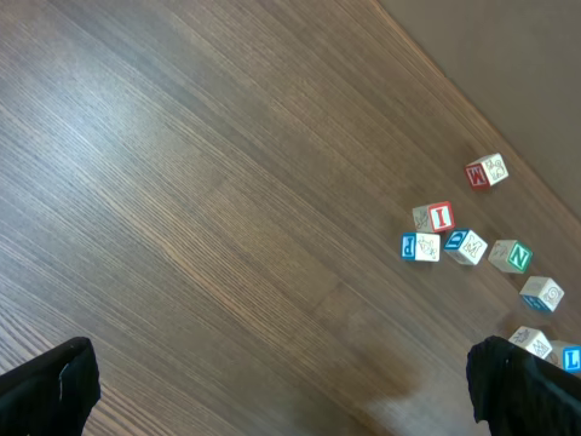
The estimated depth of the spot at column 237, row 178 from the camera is 0.410 meters.
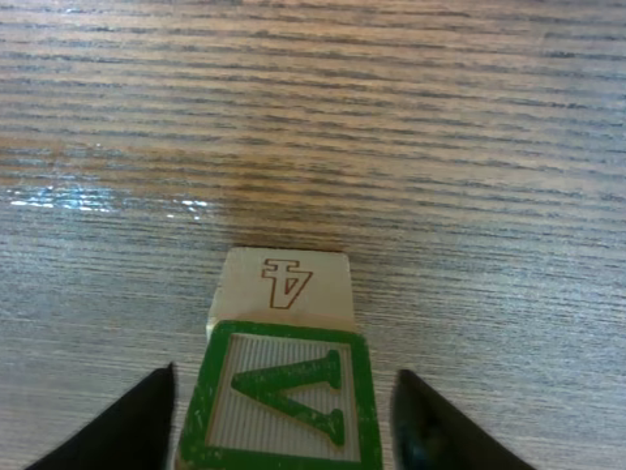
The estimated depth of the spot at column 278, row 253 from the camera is 0.106 meters.
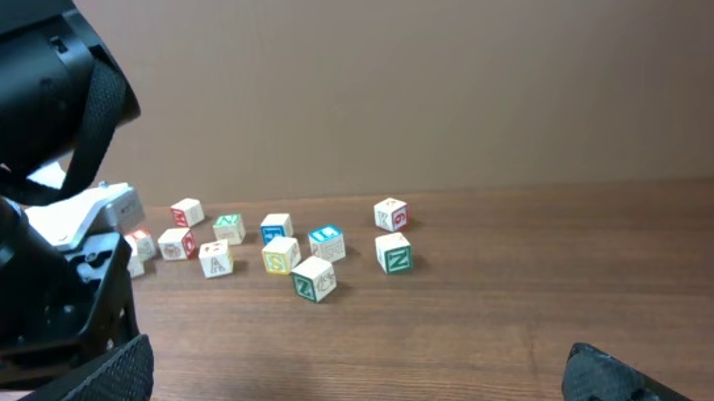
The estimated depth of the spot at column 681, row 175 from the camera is 0.576 meters.
